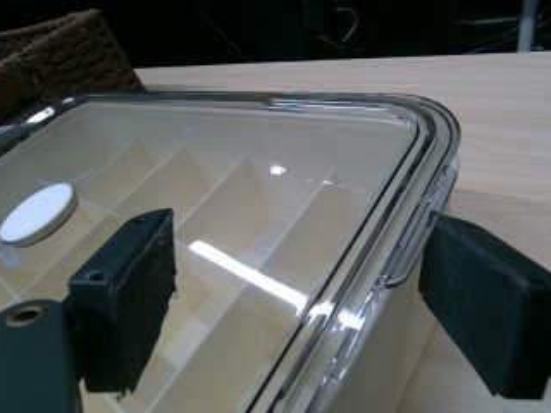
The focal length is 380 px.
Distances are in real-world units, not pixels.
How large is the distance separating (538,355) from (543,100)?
0.765ft

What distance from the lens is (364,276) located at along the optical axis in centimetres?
8.3

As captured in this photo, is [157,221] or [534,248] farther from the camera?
[534,248]

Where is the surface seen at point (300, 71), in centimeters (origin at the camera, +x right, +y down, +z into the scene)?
(2.6, -14.2, 39.3)

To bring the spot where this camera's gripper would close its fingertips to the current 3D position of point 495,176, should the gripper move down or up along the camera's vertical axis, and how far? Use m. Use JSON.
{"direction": "up", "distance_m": 0.023}

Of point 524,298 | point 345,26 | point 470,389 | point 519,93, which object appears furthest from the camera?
point 345,26

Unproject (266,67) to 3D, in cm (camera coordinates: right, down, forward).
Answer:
(-1.1, -15.9, 43.0)

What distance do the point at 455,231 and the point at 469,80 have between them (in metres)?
0.25

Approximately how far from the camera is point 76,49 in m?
0.33

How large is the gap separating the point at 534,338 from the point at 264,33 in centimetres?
134.5

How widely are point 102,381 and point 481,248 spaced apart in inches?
3.06

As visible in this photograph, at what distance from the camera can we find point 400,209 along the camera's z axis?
94 mm

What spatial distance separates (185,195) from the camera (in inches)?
9.09

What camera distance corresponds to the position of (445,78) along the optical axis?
296 millimetres

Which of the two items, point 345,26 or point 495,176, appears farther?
point 345,26

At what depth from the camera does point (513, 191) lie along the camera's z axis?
20.1cm

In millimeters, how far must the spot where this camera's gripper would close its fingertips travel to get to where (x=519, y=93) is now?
227

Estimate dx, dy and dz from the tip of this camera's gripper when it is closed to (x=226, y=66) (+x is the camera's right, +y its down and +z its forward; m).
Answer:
(-0.068, -0.188, 0.369)

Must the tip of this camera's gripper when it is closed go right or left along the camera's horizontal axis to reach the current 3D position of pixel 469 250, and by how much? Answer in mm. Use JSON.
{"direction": "right", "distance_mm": 36}

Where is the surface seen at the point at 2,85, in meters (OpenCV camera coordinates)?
(-0.221, -0.098, 0.293)

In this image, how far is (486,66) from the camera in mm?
288

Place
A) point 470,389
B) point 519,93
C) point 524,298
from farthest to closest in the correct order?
point 519,93
point 470,389
point 524,298

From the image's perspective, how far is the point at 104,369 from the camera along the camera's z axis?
67 mm

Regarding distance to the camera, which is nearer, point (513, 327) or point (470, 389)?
point (513, 327)

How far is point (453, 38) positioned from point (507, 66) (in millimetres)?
1231

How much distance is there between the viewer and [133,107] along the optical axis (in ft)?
0.87

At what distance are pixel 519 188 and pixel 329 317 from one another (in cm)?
17.4
